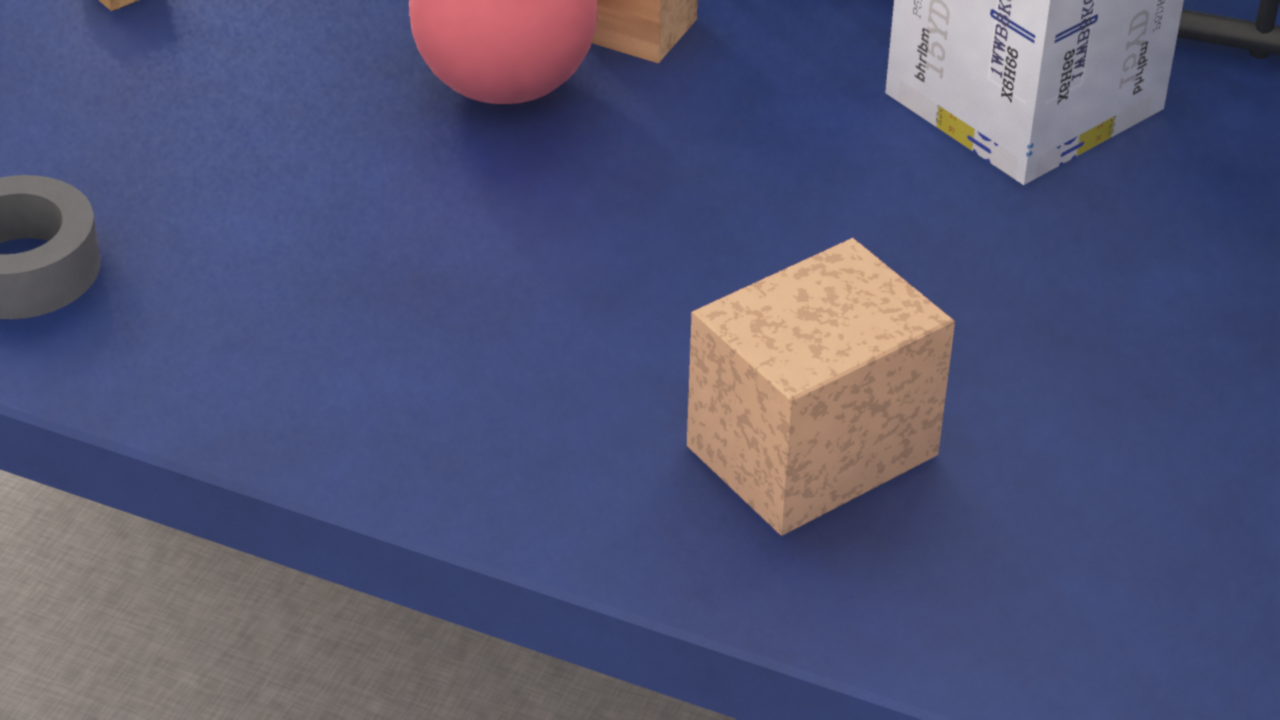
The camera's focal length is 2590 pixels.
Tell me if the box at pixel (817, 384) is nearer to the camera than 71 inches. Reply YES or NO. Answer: YES
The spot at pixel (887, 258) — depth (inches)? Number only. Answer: 34.3
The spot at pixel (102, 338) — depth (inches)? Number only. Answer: 32.8
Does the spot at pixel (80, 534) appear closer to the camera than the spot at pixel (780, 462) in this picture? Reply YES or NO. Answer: NO
